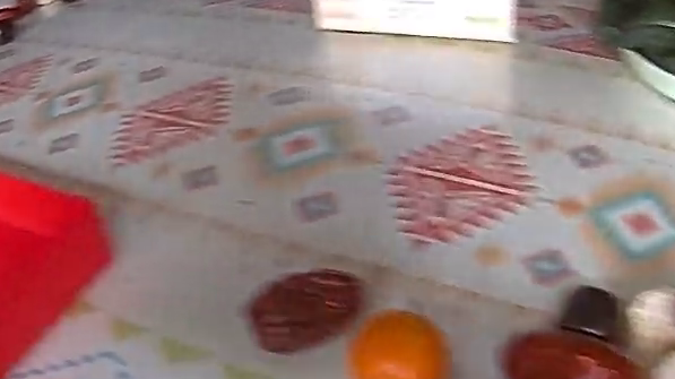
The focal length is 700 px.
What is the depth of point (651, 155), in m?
0.346
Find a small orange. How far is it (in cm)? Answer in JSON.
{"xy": [396, 353], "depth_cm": 23.2}
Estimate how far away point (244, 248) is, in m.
0.317
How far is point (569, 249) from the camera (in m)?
0.299
